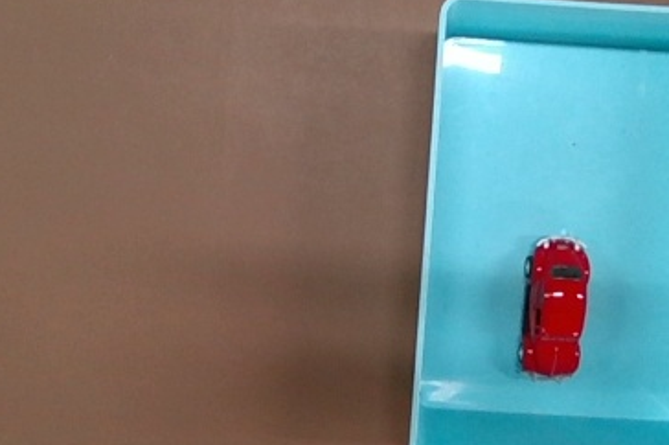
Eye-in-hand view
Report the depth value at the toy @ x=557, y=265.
52.8 centimeters
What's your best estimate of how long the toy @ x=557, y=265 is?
10.6 centimeters
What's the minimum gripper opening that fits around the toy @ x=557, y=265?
4.4 centimeters
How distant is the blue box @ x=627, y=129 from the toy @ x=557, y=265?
12.3 centimeters
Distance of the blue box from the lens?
55.1 centimeters
